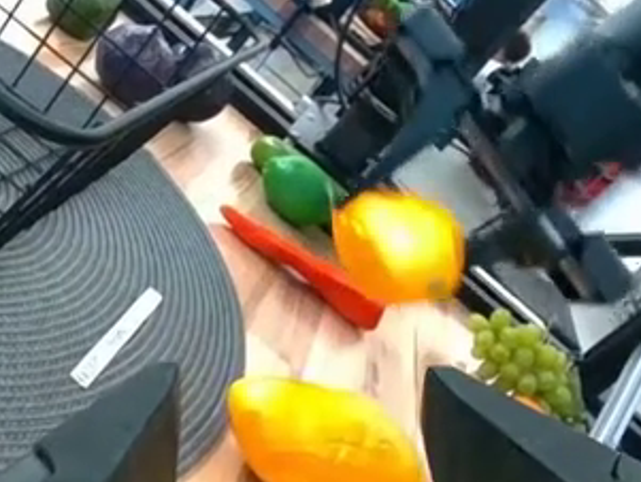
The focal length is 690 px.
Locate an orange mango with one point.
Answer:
(395, 246)

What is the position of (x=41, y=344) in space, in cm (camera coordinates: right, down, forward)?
(-11.7, 4.3, 27.6)

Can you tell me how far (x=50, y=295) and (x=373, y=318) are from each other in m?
0.269

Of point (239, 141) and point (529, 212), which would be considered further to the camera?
point (239, 141)

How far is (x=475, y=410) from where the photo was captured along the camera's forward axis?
89 mm

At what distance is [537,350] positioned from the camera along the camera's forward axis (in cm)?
62.9

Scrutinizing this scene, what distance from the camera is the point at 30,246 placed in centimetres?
31.7

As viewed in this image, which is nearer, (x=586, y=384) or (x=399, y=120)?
(x=399, y=120)

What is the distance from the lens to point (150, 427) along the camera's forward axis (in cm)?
8.1

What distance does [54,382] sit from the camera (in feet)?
0.874

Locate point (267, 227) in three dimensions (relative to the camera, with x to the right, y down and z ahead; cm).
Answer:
(-4.3, -1.1, 54.5)

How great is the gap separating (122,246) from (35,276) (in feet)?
0.242

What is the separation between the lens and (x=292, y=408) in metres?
0.305

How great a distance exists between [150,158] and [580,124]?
0.275 meters

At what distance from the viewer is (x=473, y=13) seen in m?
0.705

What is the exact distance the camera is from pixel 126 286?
347mm

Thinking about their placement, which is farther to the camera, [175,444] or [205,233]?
[205,233]

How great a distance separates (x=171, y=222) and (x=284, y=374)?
0.120 m
